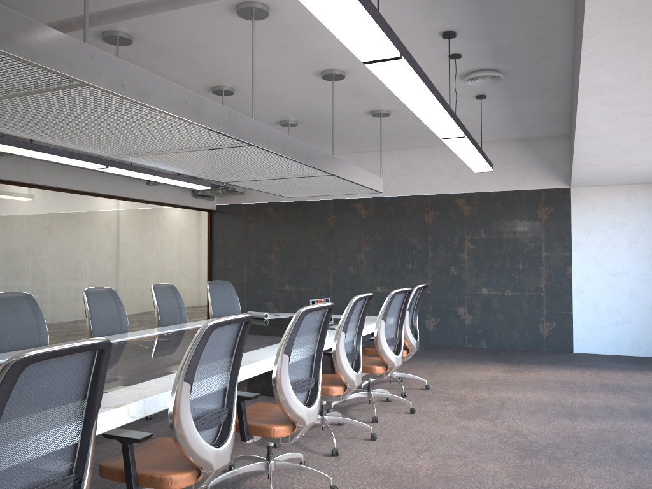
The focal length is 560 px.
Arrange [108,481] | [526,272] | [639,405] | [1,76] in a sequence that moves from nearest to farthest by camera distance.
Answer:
[1,76]
[108,481]
[639,405]
[526,272]

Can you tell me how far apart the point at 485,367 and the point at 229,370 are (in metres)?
5.35

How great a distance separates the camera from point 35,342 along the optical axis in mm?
4644

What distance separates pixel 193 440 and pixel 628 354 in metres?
7.78

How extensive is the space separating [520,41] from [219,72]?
2.92m

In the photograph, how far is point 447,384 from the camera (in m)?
6.43

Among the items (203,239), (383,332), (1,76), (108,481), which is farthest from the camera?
(203,239)

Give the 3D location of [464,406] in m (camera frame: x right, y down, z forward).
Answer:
(1.34, 1.57, 5.47)

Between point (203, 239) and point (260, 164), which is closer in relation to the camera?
point (260, 164)

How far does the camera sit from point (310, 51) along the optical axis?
523cm

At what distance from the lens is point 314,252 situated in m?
10.4

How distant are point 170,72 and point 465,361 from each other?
537cm

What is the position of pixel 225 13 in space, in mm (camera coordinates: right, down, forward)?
(-788, -1808, 4411)

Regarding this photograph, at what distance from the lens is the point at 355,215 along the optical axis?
10106mm

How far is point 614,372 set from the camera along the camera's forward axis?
7.14 m

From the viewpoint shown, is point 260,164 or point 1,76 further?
point 260,164

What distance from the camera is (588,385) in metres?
6.38

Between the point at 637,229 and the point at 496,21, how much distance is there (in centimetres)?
523

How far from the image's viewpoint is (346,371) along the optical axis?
4243 millimetres

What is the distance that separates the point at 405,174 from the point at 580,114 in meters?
5.42

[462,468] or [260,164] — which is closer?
[462,468]

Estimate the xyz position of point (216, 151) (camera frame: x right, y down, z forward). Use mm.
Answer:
(-900, -764, 4625)

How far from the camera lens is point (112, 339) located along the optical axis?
483 centimetres
